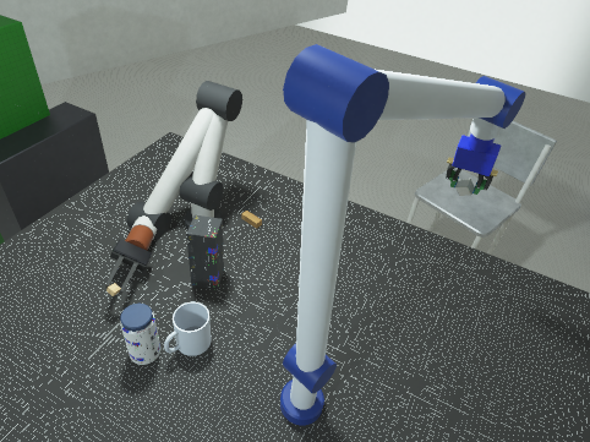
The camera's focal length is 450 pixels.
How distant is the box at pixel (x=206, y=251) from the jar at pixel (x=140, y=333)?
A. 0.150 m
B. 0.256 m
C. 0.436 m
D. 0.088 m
B. 0.256 m

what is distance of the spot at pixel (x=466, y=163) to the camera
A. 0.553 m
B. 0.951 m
B. 0.951 m

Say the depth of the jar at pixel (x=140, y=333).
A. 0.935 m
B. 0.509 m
A. 0.935 m

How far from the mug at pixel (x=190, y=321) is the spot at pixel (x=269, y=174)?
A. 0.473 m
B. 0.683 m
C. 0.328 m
B. 0.683 m

